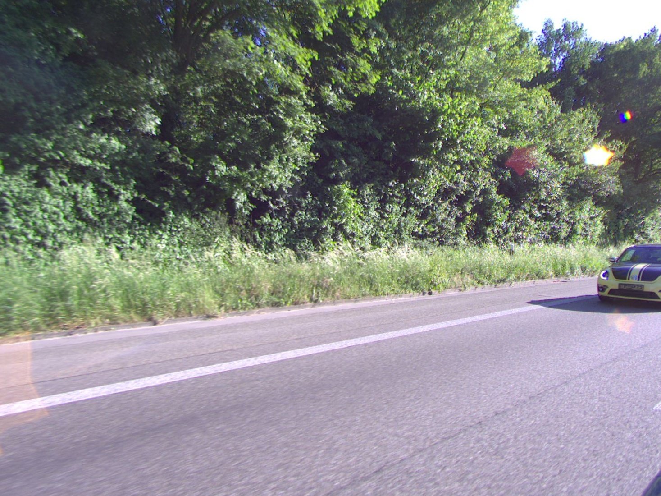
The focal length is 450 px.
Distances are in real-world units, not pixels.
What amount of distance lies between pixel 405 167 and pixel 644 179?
3275cm

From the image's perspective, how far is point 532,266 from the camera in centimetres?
1693

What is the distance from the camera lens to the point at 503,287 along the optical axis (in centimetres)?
1408

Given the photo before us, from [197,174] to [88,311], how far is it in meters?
5.53

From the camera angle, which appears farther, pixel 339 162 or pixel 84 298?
pixel 339 162

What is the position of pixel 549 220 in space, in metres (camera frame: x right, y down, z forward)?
(11.87, -1.46, 24.41)

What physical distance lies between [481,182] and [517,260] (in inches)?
194

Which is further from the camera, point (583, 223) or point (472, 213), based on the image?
point (583, 223)

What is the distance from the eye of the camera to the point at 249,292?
927 cm

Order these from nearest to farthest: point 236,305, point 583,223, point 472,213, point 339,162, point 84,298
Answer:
1. point 84,298
2. point 236,305
3. point 339,162
4. point 472,213
5. point 583,223

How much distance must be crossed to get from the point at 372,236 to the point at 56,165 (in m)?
9.78

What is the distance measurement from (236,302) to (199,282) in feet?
2.68

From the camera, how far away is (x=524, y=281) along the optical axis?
16192 millimetres

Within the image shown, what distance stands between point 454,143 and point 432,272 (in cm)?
641

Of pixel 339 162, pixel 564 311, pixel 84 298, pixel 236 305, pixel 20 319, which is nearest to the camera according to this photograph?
pixel 20 319

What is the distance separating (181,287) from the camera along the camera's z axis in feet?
28.2

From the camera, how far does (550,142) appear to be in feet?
85.4

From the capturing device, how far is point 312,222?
13.7 m

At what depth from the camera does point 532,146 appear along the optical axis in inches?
934

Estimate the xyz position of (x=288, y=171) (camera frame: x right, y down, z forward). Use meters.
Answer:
(-1.24, -2.19, 13.24)

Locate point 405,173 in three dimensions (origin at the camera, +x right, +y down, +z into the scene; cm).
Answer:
(291, -279, 1735)

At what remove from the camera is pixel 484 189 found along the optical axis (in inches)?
826

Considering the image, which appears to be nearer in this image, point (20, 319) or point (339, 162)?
point (20, 319)
